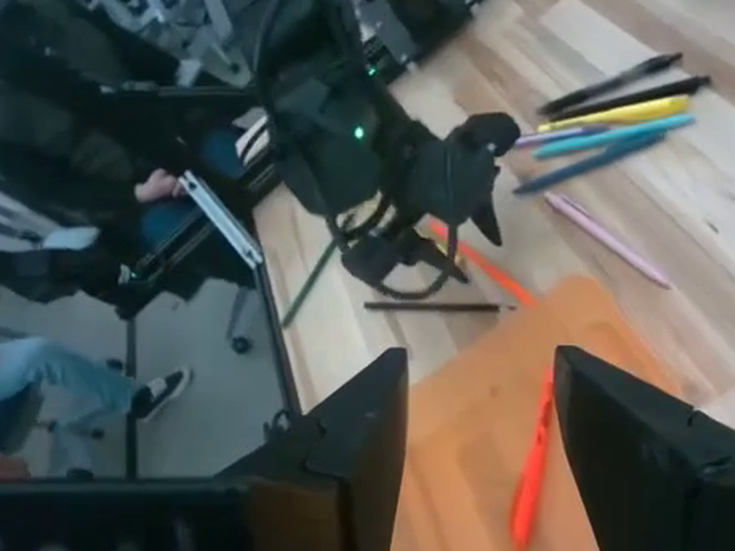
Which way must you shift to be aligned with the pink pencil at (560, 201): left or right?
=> right
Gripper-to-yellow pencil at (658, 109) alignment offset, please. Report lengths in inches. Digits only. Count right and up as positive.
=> (7.5, 1.2)
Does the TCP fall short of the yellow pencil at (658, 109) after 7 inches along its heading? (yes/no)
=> Yes
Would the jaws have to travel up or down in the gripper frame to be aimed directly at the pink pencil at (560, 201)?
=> down
